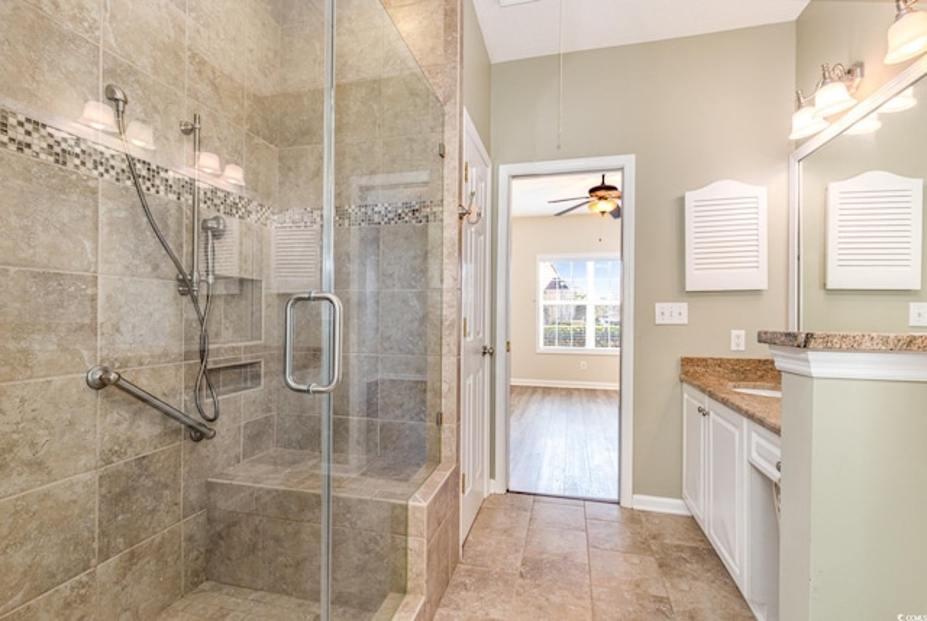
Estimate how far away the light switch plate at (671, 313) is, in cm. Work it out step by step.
Endpoints: (654, 313), (688, 313)
Physical size ≈ 21.1 cm
Apparent size = 688 - 654 = 34 px
Focal length ≈ 390 px
Depth = focal length · physical size / apparent size = 390 · 21.1 / 34 = 242.0 cm
